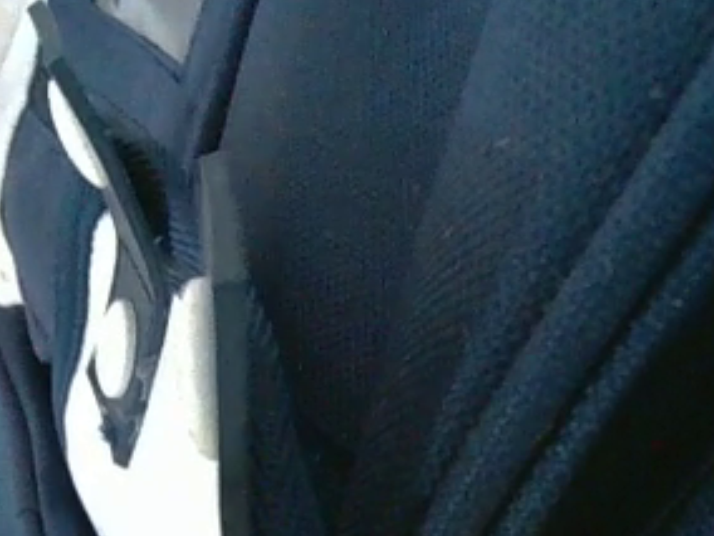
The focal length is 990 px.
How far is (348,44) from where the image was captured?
0.415 ft

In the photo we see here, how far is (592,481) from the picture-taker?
73 millimetres

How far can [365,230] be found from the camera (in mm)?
119

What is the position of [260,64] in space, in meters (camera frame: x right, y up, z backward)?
(-0.014, 0.028, -0.143)

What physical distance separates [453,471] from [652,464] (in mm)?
15

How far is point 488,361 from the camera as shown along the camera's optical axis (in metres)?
0.08

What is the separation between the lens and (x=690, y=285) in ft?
0.22

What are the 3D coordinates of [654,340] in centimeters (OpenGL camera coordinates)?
(2.0, -0.5, -6.8)

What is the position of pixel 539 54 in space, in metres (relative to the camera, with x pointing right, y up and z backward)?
(0.013, 0.015, -0.077)

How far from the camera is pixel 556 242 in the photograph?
0.07 metres

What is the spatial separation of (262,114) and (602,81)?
2.97 inches

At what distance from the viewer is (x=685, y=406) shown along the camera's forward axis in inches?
2.82

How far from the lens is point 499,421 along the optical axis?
2.90 inches

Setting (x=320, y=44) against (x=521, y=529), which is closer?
(x=521, y=529)

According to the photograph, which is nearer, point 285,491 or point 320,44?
point 285,491

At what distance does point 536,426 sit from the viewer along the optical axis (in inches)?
2.83

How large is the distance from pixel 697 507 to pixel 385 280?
0.05 m
